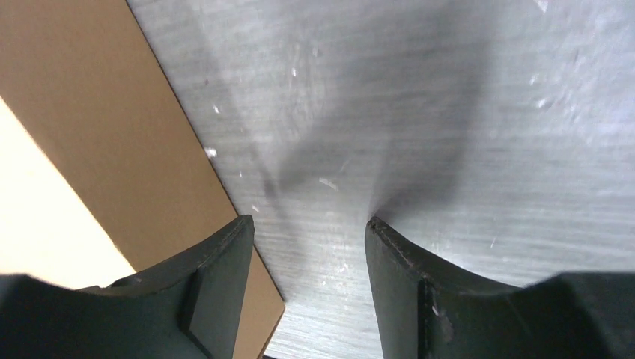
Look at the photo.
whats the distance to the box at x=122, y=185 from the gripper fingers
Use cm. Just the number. 7.8
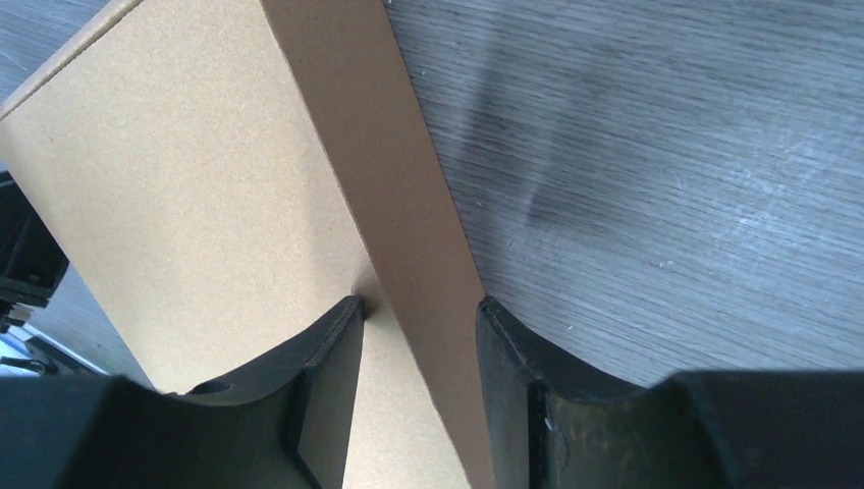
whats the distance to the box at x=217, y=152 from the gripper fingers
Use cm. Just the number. 8.3
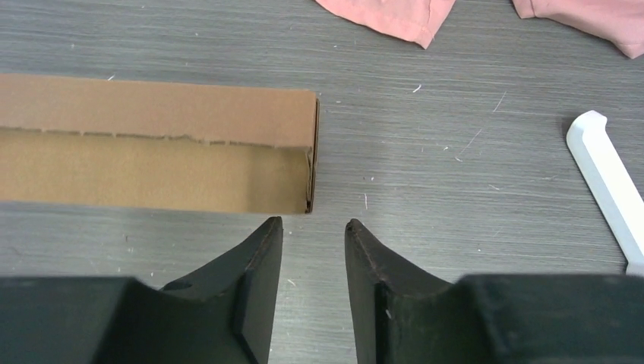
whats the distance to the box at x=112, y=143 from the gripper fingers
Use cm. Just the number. 10.5
